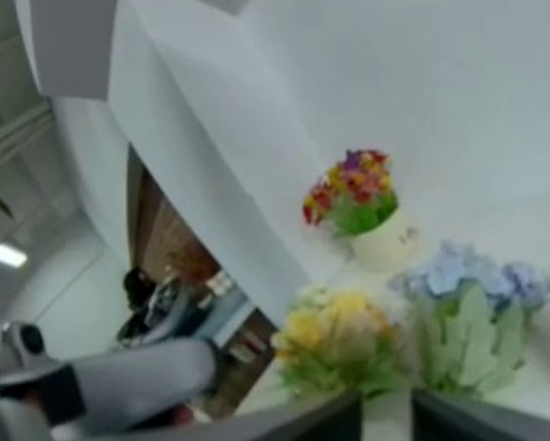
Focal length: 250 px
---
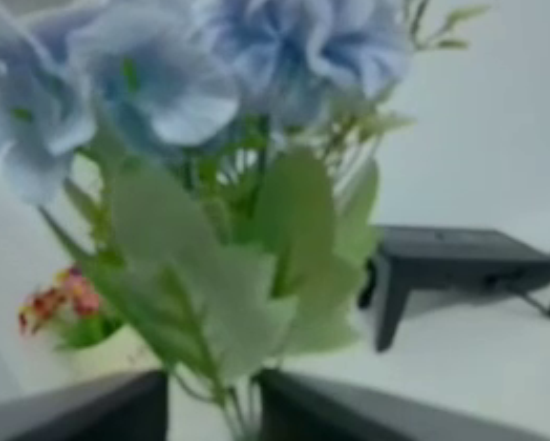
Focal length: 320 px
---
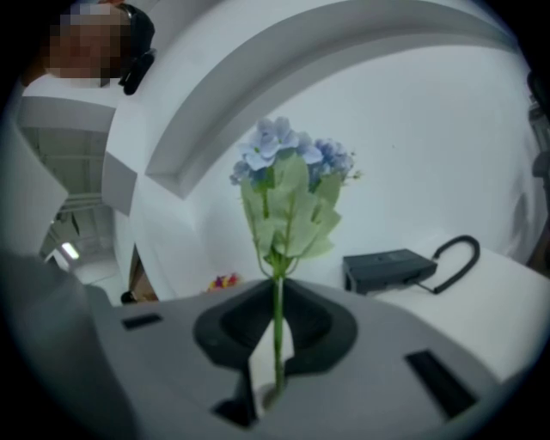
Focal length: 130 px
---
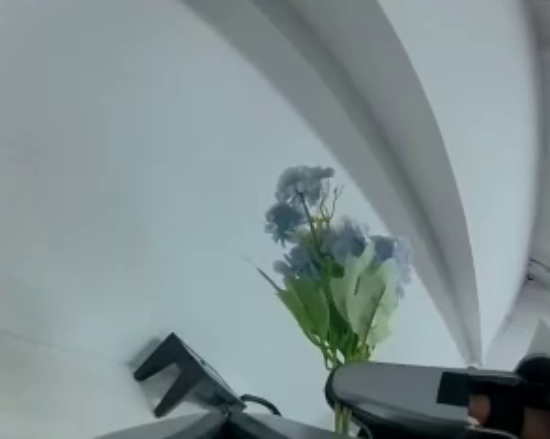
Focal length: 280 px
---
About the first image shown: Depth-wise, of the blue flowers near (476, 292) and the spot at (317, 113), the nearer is the blue flowers near (476, 292).
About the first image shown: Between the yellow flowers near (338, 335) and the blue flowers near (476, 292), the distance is 11.9 centimeters.
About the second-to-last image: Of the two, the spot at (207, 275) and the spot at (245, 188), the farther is the spot at (207, 275).
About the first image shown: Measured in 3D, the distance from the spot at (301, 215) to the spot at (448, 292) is 35.4 centimeters.
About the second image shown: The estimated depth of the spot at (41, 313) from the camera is 32.6 centimeters.
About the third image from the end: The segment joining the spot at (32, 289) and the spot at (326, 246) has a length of 51.6 centimeters.
